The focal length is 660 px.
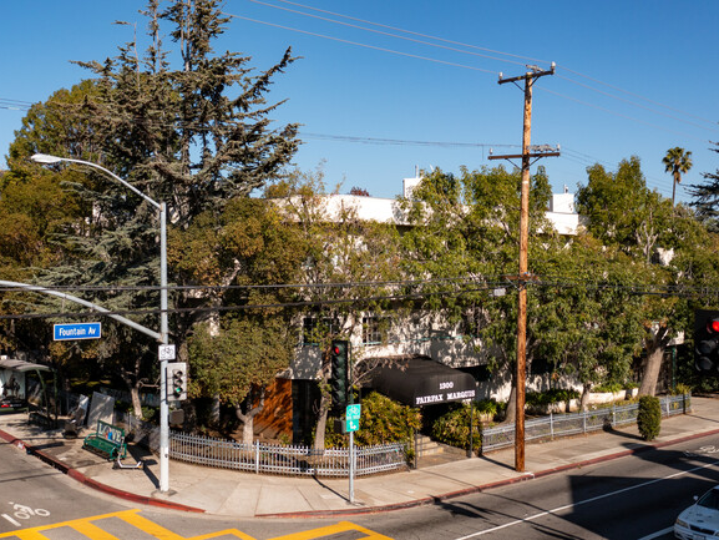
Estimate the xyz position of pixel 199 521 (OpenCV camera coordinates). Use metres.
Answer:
(-4.24, 6.70, 17.69)

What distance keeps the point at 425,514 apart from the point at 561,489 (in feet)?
18.6

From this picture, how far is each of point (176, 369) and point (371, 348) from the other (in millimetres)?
10138

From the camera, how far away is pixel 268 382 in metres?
23.3

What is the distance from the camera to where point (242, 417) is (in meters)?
24.8

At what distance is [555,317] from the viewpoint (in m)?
26.4

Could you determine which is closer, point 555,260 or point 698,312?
point 698,312

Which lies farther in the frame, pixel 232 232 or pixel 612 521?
pixel 232 232

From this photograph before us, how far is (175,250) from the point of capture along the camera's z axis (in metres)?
23.0

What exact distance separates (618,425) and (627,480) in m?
10.7

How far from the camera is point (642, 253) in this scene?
123 feet

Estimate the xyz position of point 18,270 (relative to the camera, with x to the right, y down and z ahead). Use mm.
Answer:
(-14655, 1, 28607)

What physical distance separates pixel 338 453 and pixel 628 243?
24.4m

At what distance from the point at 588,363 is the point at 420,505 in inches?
482

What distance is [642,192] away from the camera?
38020mm

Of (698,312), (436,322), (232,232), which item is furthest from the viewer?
(436,322)

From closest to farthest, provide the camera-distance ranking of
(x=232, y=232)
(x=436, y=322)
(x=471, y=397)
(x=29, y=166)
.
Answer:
1. (x=232, y=232)
2. (x=471, y=397)
3. (x=436, y=322)
4. (x=29, y=166)

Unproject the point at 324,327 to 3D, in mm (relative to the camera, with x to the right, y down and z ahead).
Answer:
(-1268, 2087, 24139)

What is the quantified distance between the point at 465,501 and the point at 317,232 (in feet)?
33.7

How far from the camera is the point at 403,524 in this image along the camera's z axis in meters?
17.8

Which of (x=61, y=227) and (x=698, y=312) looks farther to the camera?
(x=61, y=227)

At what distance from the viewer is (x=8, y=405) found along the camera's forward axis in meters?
31.2

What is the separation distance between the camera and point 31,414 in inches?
1174
